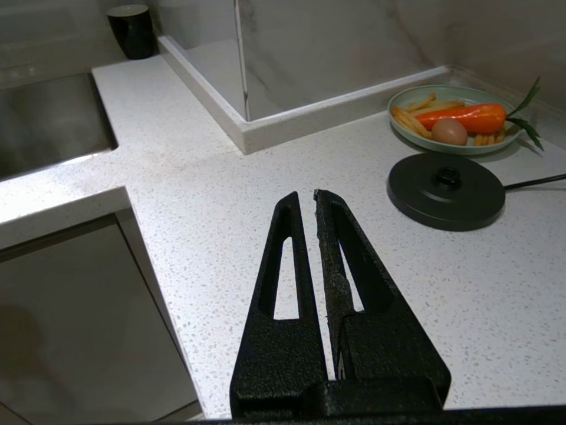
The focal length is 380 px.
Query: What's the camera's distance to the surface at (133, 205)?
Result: 48.7 cm
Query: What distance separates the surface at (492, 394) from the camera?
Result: 29.6 cm
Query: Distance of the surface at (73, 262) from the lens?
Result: 56.6 cm
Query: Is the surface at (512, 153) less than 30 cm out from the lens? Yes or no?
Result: no
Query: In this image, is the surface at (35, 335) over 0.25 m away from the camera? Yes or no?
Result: yes
